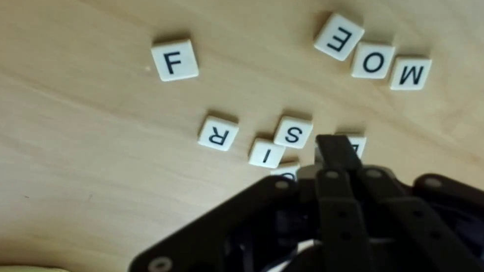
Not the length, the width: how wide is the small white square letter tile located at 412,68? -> 2.0 centimeters
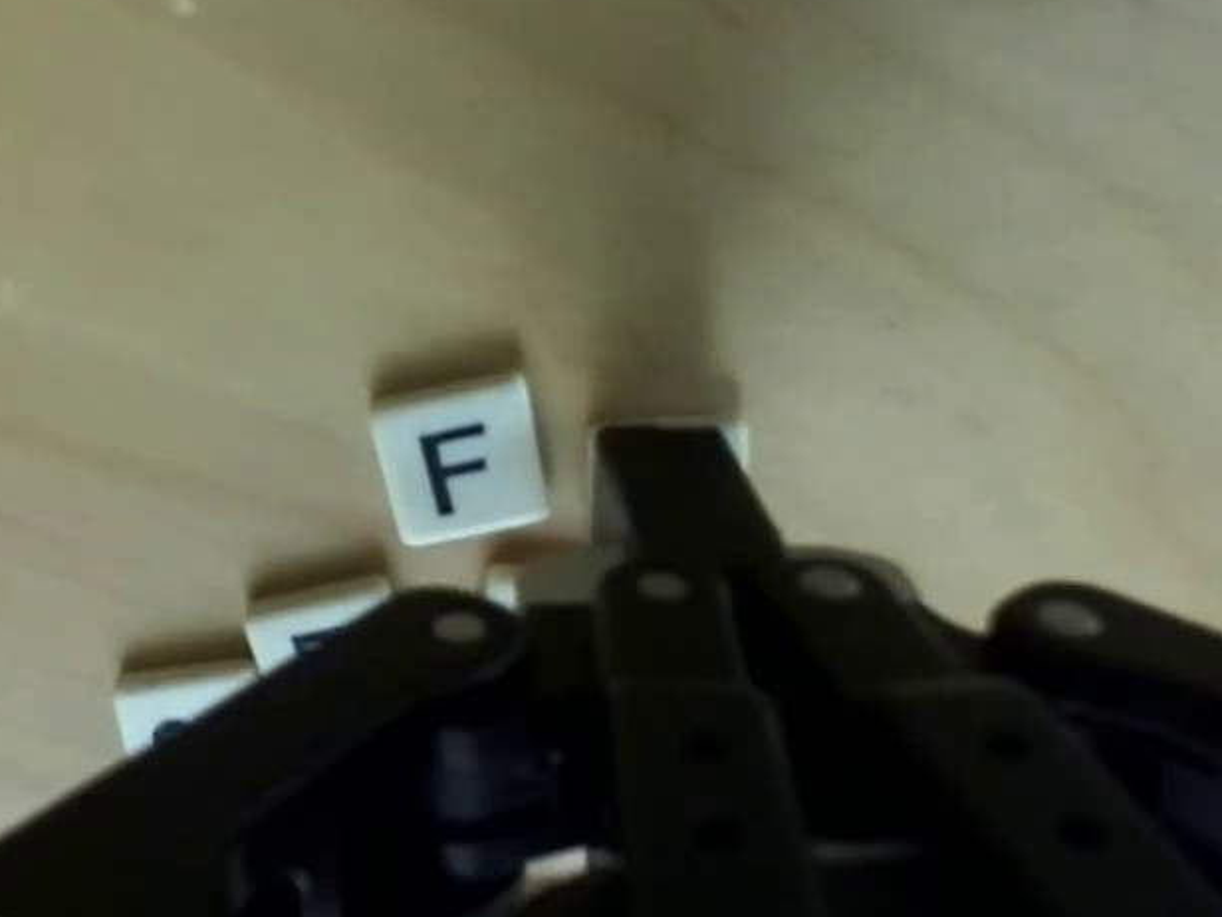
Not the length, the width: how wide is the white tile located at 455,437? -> 1.9 centimeters
